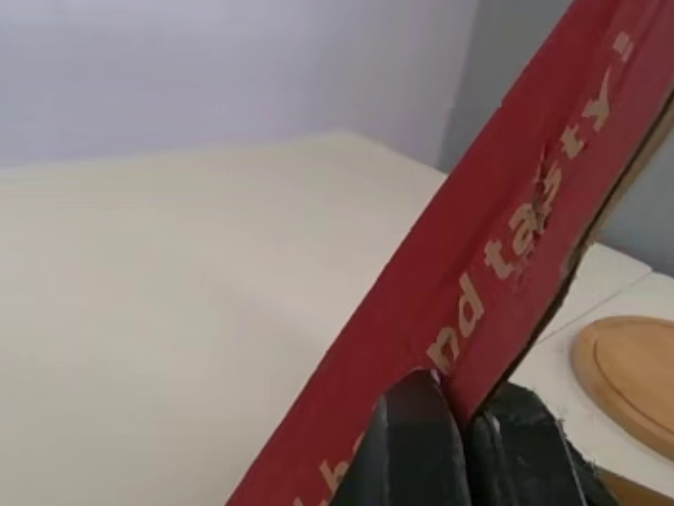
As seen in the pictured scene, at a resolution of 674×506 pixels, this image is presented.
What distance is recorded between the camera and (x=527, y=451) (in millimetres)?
71

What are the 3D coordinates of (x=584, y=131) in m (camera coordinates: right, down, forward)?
(0.029, -0.014, 0.088)

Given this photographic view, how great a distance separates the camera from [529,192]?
0.309 feet

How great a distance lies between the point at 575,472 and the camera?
0.069 m

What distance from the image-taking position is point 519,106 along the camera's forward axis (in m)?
0.106

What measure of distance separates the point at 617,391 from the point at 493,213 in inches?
15.88

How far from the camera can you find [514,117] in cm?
10.6

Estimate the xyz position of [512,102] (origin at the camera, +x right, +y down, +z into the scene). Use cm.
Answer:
(2.5, -2.1, 10.9)

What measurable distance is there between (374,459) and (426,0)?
89.0 centimetres

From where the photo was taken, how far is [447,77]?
3.174 feet

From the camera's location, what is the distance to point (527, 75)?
0.108 metres

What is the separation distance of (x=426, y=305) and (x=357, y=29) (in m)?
0.796

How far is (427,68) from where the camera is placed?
94.1 centimetres

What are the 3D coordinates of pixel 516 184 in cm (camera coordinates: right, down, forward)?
(2.3, -0.9, 9.8)

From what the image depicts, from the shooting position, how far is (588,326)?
1.770 ft
